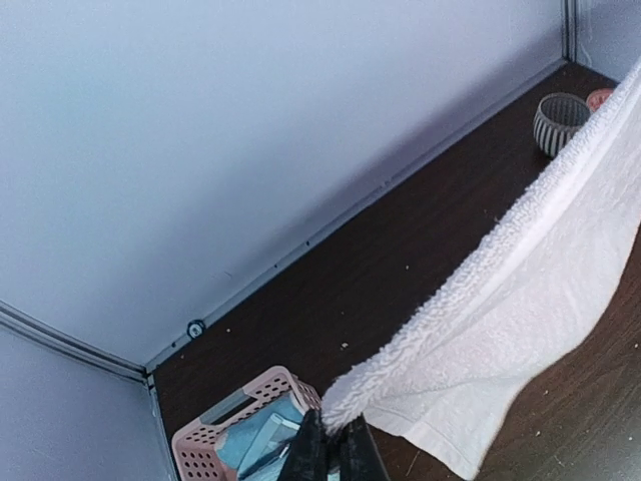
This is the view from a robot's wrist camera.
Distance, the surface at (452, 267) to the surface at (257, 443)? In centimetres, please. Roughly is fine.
My estimate is 34 centimetres.
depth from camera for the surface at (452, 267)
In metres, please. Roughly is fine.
About 0.44 metres.
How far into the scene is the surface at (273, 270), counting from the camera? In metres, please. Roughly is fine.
That's 0.58 metres.
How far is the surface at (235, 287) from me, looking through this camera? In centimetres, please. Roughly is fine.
Roughly 59 centimetres from the viewpoint.
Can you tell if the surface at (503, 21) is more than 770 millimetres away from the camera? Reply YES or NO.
NO
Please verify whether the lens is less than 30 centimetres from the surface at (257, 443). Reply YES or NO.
NO
